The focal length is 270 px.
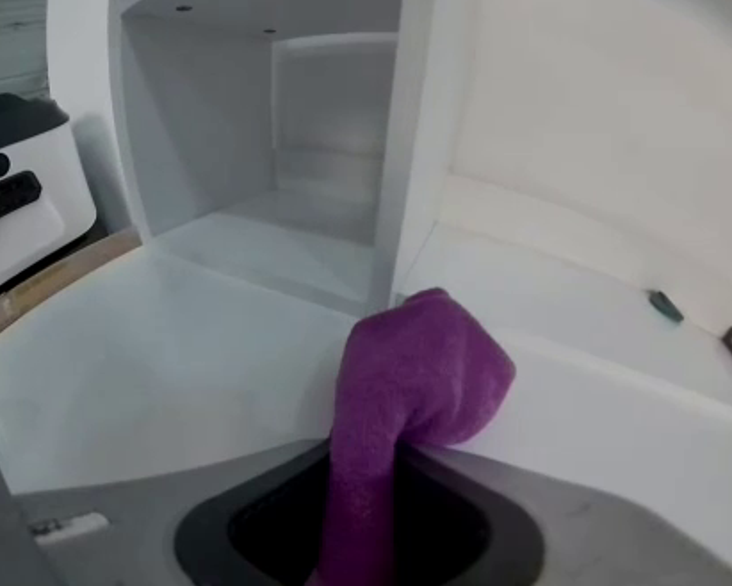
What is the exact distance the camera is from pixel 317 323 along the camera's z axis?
0.600 ft

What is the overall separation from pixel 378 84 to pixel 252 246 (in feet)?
0.84

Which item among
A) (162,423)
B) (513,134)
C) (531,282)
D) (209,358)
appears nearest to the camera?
(162,423)

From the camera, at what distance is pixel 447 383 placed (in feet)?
0.34

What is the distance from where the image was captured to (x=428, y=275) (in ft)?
0.74

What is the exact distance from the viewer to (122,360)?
0.13m

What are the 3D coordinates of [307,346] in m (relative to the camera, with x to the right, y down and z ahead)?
(-0.037, 0.034, 0.165)

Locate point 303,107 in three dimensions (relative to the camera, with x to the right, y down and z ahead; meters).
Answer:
(-0.089, -0.266, 0.342)

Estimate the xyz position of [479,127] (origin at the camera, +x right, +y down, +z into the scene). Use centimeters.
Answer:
(14.0, -20.7, 29.3)

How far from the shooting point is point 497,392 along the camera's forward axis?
0.11m

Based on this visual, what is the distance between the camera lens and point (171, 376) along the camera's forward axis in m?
0.13

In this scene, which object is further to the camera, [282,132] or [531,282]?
[282,132]

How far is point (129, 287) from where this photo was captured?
19.4 cm

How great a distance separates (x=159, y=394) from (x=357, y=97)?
380 millimetres

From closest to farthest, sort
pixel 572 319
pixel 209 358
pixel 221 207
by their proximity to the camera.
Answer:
pixel 209 358 < pixel 572 319 < pixel 221 207

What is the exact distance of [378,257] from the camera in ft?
0.53

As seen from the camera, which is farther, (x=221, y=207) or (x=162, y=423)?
(x=221, y=207)

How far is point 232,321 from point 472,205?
304mm

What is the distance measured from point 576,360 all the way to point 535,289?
8.3cm

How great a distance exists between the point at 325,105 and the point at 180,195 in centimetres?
22.1

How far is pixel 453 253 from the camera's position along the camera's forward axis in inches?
10.70

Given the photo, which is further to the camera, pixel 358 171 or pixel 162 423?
pixel 358 171

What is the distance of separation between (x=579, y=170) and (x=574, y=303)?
18.1 cm
